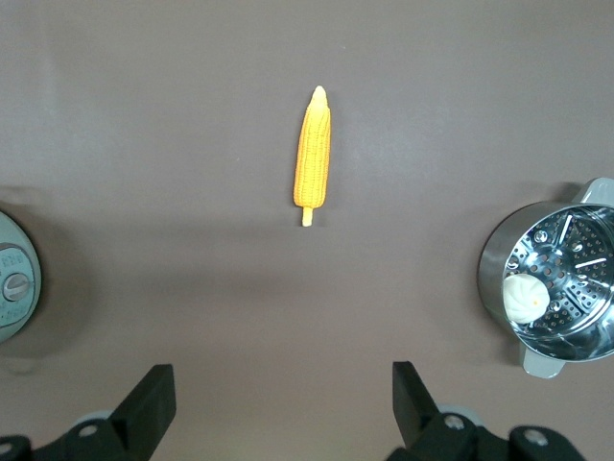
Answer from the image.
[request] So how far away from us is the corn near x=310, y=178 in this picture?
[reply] 55cm
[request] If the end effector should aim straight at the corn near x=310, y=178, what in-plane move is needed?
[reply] 2cm right / 9cm up
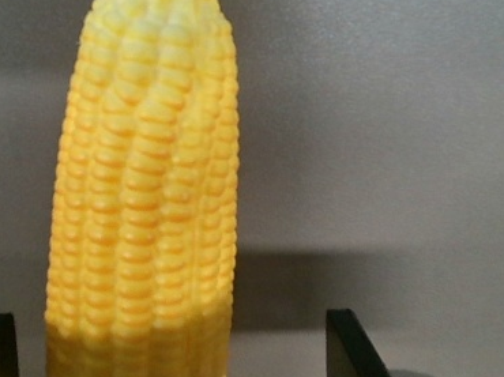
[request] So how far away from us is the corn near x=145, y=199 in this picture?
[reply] 11cm
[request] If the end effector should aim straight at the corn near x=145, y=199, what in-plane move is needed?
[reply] 0cm left / 5cm up
